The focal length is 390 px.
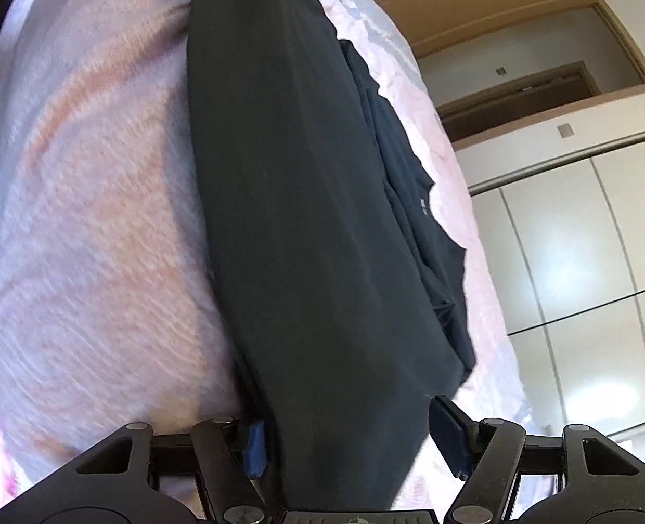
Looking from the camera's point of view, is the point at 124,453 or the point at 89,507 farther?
the point at 124,453

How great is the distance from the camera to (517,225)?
2.133 meters

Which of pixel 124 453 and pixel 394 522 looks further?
pixel 124 453

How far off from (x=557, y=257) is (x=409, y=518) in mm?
2389

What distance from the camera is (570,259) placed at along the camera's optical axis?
1.966m

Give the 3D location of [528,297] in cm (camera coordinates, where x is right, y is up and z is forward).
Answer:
(121.5, -18.3, 206.6)

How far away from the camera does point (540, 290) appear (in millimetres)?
2035

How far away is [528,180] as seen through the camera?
2120 millimetres

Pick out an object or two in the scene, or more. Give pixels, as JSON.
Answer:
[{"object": "bedspread", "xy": [88, 210]}]

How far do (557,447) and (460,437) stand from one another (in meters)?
0.028

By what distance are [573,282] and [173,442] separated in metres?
2.392

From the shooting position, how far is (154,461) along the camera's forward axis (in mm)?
75

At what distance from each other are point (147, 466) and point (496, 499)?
6.8 centimetres

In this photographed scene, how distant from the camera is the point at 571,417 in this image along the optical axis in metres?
1.812

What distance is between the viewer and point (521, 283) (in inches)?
82.32

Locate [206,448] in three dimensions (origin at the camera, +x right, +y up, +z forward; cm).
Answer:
(-2.8, -4.2, 8.1)

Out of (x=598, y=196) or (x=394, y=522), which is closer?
(x=394, y=522)

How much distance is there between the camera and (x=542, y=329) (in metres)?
1.998
